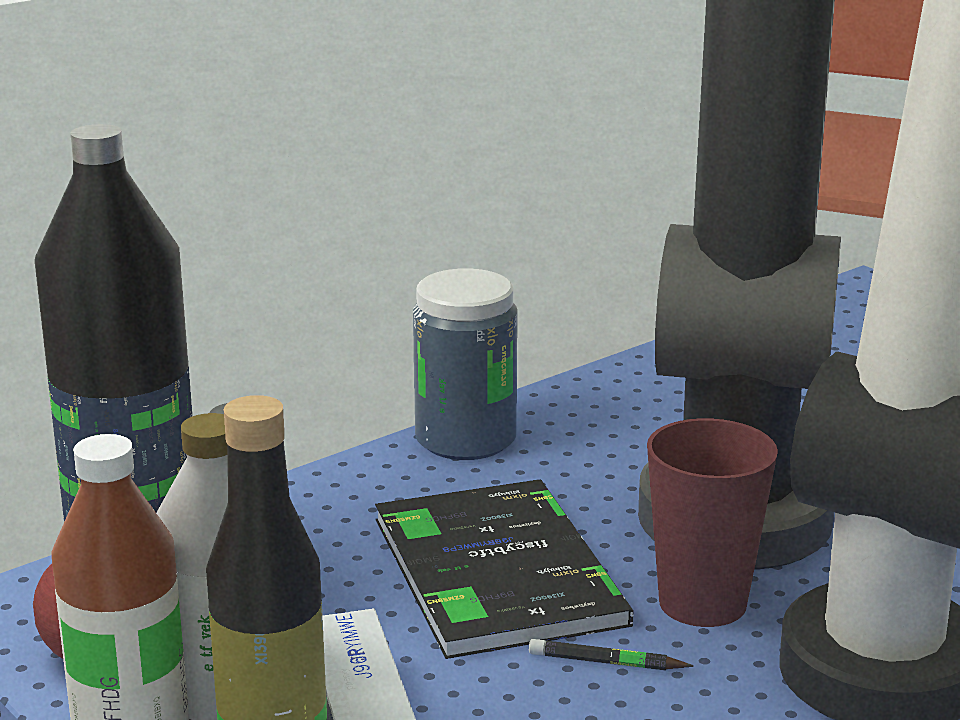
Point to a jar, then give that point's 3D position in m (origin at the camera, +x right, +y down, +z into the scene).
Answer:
(465, 363), at (-0.011, 0.003, 1.302)

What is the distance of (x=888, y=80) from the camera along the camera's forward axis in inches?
190.26

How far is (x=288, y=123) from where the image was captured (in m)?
4.48

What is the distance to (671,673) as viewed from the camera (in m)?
1.09

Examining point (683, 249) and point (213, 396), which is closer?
point (683, 249)

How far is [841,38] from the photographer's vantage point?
114.50 inches

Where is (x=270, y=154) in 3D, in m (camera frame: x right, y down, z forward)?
(-0.502, -0.493, 4.251)

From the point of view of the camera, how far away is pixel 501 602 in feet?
3.73

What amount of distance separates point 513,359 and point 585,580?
0.740 ft

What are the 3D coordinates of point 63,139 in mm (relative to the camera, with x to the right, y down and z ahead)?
(-1025, -543, 4362)

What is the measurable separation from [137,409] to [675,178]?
3.10 metres

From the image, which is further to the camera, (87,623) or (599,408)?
(599,408)

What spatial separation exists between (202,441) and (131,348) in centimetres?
13.8

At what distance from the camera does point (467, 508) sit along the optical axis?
124.7 centimetres

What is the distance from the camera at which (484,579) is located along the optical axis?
116.1 centimetres

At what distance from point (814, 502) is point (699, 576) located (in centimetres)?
11.7

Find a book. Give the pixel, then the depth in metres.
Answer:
(500, 568), 1.174 metres

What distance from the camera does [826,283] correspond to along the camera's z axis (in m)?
1.13

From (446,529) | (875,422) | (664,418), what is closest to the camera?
(875,422)
